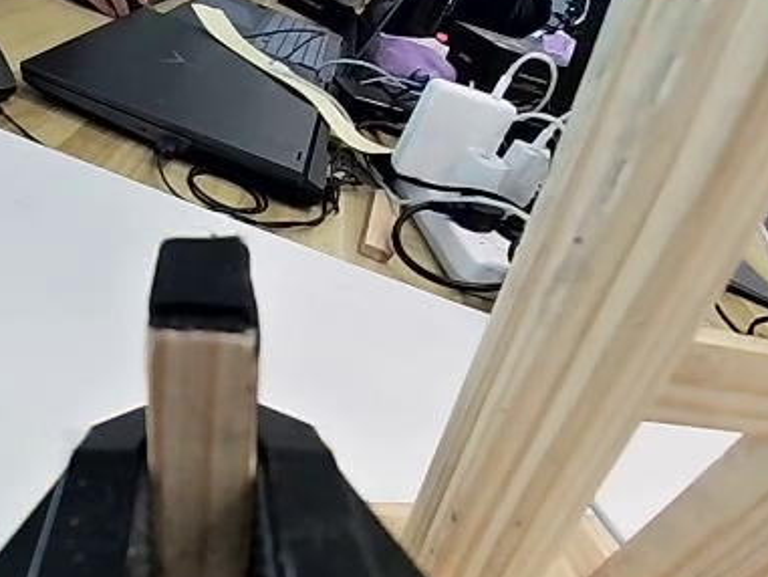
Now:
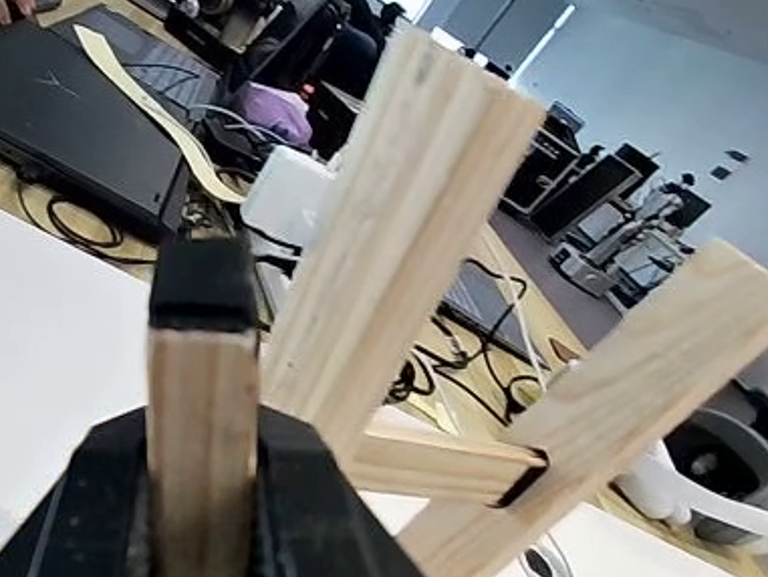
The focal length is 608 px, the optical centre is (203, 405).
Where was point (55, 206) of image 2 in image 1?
[195, 179]
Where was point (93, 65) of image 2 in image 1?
[215, 40]
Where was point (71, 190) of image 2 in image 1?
[209, 161]
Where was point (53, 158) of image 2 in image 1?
[189, 130]
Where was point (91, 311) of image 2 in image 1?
hidden
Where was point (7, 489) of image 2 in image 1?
hidden
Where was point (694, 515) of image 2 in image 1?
out of view
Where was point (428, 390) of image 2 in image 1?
hidden
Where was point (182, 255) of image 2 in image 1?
on the gripper
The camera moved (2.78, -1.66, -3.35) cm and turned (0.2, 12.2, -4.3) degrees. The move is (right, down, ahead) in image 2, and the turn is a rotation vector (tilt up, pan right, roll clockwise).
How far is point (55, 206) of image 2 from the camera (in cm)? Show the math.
Match in image 1: (195, 179)
Lens distortion: small
Corrected for the turn = (195, 179) rotated by (-0.2, -12.2, 4.3) degrees = (81, 171)
Disparity in y = 171 − 206 = -35 px
Pixels from centre = 171 − 405 = -234 px
Depth = (focal length × move down − pixels from centre × move ahead) ÷ disparity = (608 × (-1.66) − (-234) × (-3.35)) ÷ (-35) = (-1009.28 − 783.9) ÷ (-35) = -1793.18 ÷ (-35) = 51.2 cm
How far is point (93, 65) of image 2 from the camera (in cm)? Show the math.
Match in image 1: (215, 40)
Lens distortion: small
Corrected for the turn = (215, 40) rotated by (-0.2, -12.2, 4.3) degrees = (112, 35)
Disparity in y = 35 − 65 = -30 px
Pixels from centre = 35 − 405 = -370 px
Depth = (focal length × move down − pixels from centre × move ahead) ÷ disparity = (608 × (-1.66) − (-370) × (-3.35)) ÷ (-30) = (-1009.28 − 1239.5) ÷ (-30) = -2248.78 ÷ (-30) = 75.0 cm
